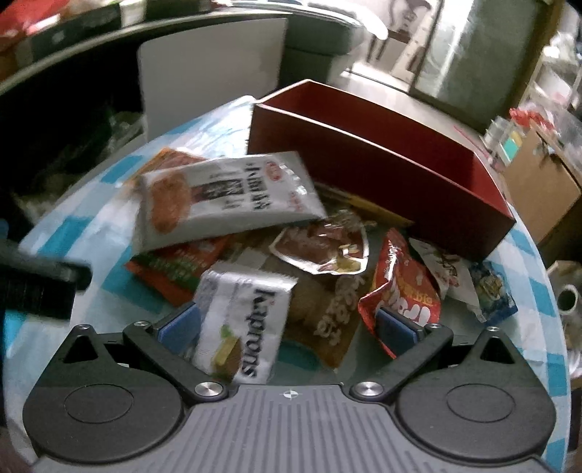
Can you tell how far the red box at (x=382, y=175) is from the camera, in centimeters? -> 22.4
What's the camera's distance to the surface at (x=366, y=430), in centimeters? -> 4.3
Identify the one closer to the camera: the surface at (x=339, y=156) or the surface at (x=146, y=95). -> surface at (x=339, y=156)
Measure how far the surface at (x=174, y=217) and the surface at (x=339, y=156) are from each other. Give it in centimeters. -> 14.6
